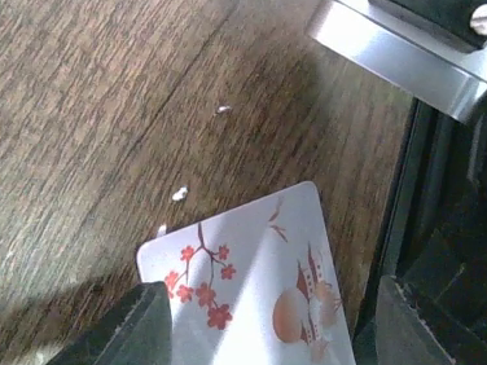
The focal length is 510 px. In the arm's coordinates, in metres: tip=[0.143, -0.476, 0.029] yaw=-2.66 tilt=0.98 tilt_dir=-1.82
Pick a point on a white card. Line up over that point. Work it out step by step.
White card: at (263, 359)
Going straight down, the gripper lands at: (209, 304)
Error right in the image ≈ 0.016 m
Error up in the image ≈ -0.013 m
Image right, in the arm's axes = (cos(yaw), sin(yaw)) = (cos(-2.66), sin(-2.66)) = (-0.886, -0.463)
Image up, in the arm's axes = (-sin(yaw), cos(yaw)) = (0.463, -0.886)
Move = error right · image right + error up · image up = 0.016 · (-0.886, -0.463) + (-0.013) · (0.463, -0.886) = (-0.020, 0.004) m
Target = tip + move = (0.143, -0.476) + (-0.020, 0.004) = (0.123, -0.472) m
Length of the move = √((-0.020)² + 0.004²) = 0.02040 m
Lined up before moving (within 0.02 m)? 0.02040 ≥ 0.02, so no
